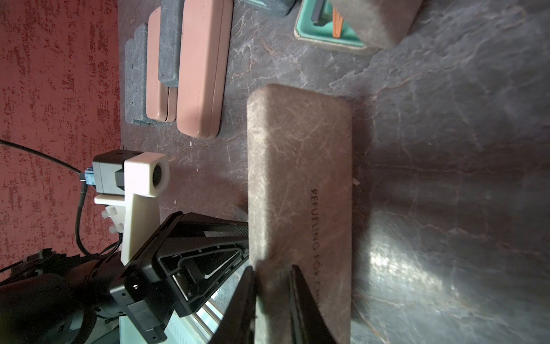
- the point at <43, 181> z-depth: 53.7 centimetres
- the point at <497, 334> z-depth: 10.0 centimetres
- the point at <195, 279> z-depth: 17.4 centimetres
